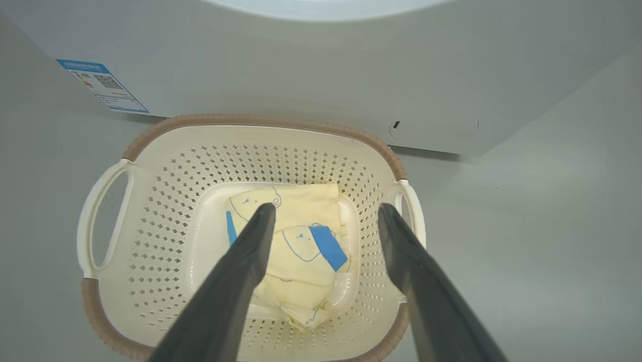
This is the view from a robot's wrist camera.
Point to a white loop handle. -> (x=411, y=195)
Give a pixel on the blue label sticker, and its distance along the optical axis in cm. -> (x=101, y=85), 35.0 centimetres
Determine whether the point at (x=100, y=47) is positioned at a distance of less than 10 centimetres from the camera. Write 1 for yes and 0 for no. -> 0
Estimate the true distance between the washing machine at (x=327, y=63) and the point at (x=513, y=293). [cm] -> 42.4 centimetres or so.
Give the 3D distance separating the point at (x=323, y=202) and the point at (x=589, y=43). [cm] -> My estimate is 32.3 centimetres.
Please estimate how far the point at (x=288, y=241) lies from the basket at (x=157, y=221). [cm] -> My estimate is 16.0 centimetres.
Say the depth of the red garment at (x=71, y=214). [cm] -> I can't tell, because I don't see any red garment.
